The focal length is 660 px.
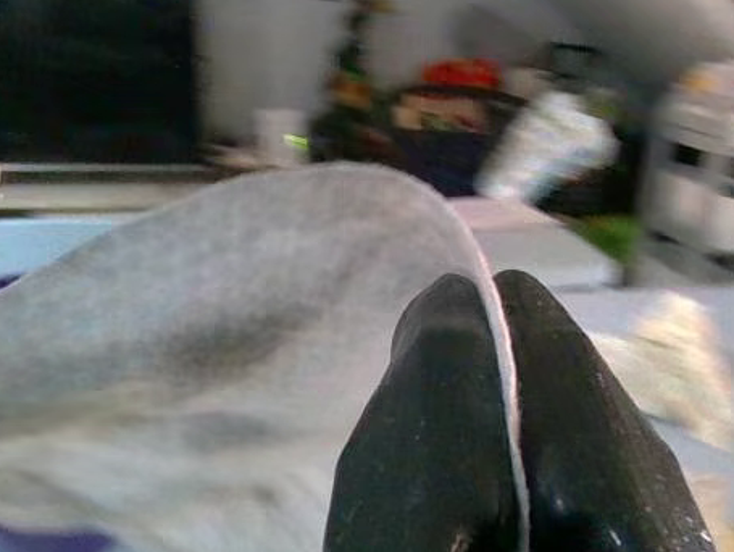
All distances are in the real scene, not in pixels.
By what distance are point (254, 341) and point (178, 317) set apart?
15mm

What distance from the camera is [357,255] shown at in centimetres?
10.7

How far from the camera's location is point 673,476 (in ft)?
0.205

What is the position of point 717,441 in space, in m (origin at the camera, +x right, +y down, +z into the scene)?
(0.204, 0.097, 0.368)

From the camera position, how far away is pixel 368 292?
0.108 metres

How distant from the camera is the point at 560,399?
0.205 ft

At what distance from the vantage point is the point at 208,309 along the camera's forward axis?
0.411 feet

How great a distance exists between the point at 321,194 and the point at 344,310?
20 mm

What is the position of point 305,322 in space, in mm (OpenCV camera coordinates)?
(-11, 8, 119)

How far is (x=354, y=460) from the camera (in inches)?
2.51

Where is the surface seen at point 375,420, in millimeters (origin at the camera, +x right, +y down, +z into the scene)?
(1, 14, 65)

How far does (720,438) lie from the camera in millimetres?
369

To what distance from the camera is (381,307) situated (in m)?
0.108

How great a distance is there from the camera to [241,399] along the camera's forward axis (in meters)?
0.129

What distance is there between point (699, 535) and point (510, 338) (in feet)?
0.084
